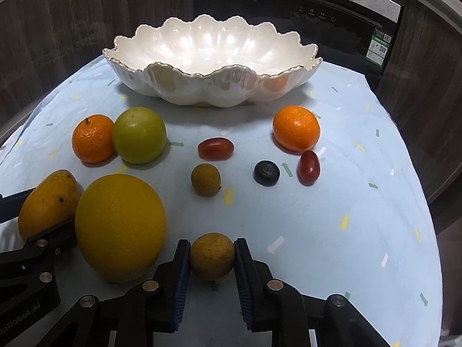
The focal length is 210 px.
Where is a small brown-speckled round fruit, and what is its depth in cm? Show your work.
Location: (212, 256)
Endpoints: (212, 232), (212, 281)
Size in the image = 281 - 232 = 49 px
Actual size ≈ 2.6 cm
Distance = focal length * actual size / size in the image = 210 * 2.6 / 49 = 11.1 cm
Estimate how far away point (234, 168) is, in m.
0.175
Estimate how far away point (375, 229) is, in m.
0.135
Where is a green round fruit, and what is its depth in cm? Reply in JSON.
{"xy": [139, 135], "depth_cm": 15.3}
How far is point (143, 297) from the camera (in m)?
0.067
